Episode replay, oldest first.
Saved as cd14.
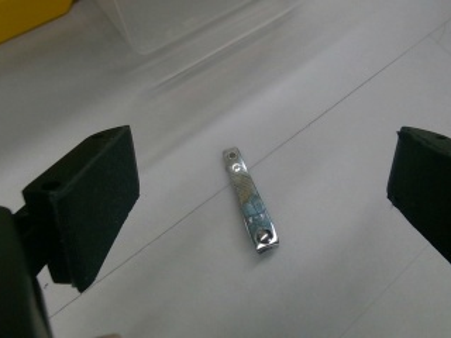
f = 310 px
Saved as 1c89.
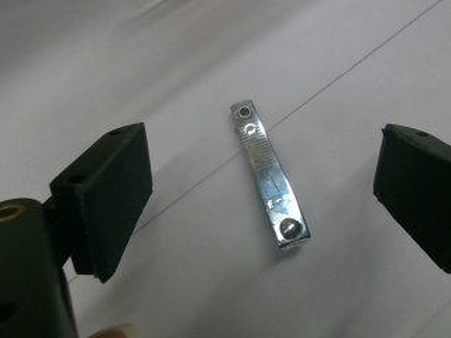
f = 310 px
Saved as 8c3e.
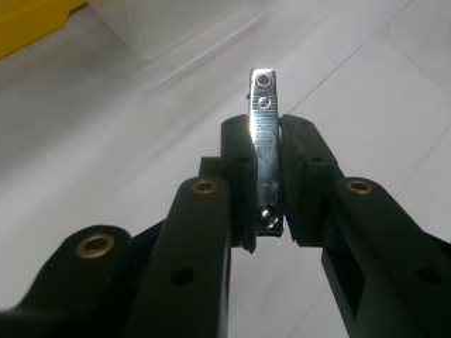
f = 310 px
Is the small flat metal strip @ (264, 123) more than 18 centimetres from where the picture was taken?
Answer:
No
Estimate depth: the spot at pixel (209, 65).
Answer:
About 21.6 centimetres
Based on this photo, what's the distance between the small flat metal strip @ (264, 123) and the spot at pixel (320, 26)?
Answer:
About 17.6 centimetres
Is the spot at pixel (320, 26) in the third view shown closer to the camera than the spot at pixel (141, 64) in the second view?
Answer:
No
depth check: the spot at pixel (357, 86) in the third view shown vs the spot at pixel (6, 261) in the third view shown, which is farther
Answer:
The spot at pixel (357, 86) in the third view shown
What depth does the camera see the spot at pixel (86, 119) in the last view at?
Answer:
About 19.5 centimetres
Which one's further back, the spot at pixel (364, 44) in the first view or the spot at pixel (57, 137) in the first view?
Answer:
The spot at pixel (364, 44) in the first view
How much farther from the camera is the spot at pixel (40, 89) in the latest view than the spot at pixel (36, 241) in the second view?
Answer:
13.9 centimetres
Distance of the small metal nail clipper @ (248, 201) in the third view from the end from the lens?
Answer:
About 15.8 centimetres
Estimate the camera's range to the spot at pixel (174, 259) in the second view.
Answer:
About 11.3 centimetres
